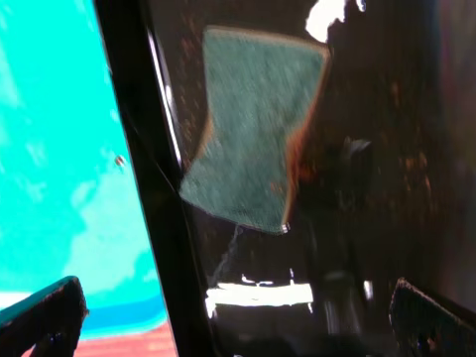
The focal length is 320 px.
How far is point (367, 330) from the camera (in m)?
0.191
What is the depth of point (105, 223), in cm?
20.9
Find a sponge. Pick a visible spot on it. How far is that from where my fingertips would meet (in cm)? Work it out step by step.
Where the fingertips would meet: pixel (235, 295), depth ≈ 9.5 cm
Sponge: pixel (266, 67), depth ≈ 14.2 cm
Ahead = object depth − fingertip depth = 14.2 − 9.5 = 4.7 cm
Right of the fingertips ≈ 1.3 cm
Down from the fingertips ≈ -8.3 cm
Total distance = √(ahead² + right² + down²) = √(4.7² + 1.3² + (-8.3)²) = 9.6 cm
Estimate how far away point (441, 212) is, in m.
0.167
